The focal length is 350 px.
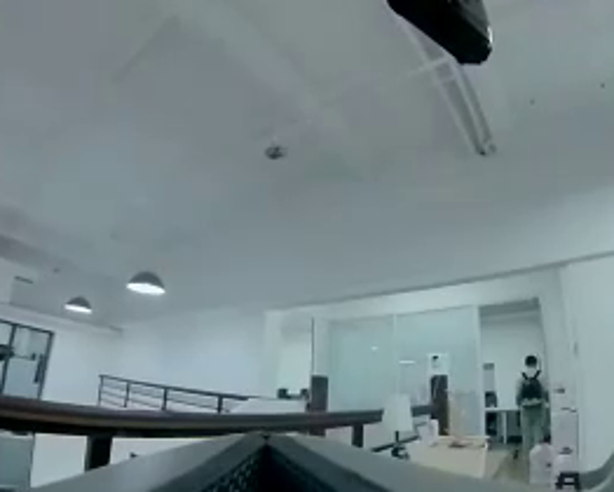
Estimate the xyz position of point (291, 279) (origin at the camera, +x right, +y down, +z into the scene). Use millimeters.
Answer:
(-182, 413, 4263)

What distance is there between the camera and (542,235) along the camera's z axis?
2.896 meters

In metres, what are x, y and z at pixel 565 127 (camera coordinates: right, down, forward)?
(2.503, -1.133, 2.982)

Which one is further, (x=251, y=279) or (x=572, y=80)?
(x=251, y=279)

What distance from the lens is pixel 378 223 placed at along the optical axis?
3.841 meters

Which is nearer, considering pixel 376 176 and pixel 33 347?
pixel 376 176

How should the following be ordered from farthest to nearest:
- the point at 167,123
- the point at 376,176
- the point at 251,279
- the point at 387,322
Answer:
the point at 387,322 > the point at 251,279 > the point at 376,176 > the point at 167,123

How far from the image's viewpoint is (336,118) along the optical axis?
3.262 m

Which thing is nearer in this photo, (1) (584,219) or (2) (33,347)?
(1) (584,219)

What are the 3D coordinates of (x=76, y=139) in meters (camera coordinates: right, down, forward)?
(-2.464, -1.179, 3.267)

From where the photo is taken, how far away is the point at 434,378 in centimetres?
316.8

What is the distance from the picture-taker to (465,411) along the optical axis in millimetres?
4413

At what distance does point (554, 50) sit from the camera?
2.327m

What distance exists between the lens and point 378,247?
12.356 ft

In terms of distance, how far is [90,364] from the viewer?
5.392m

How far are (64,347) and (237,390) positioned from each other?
3.277m

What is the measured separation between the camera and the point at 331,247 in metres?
4.079

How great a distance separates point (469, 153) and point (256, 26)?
2.402m

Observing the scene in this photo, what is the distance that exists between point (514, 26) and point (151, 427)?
3.193 m

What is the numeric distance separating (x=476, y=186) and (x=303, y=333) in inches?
144.99

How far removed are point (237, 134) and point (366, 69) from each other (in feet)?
4.654

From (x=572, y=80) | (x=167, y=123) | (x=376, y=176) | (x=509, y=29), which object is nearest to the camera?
(x=509, y=29)

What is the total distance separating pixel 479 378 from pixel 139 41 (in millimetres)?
5413
